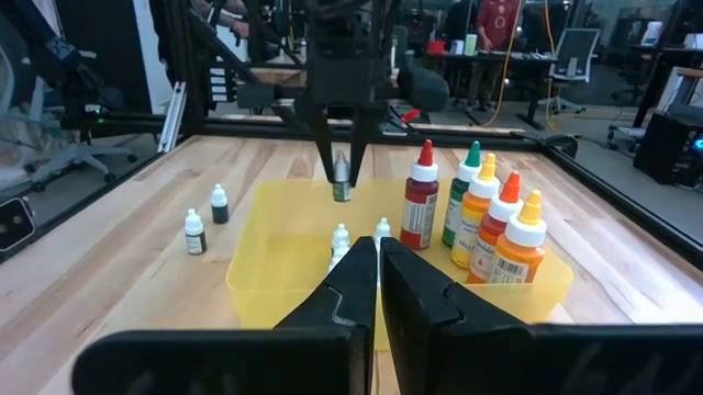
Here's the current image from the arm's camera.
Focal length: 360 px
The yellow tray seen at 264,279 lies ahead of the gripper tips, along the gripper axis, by 0.200m.
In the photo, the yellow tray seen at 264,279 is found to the left of the gripper.
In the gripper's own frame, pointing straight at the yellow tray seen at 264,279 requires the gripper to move down.
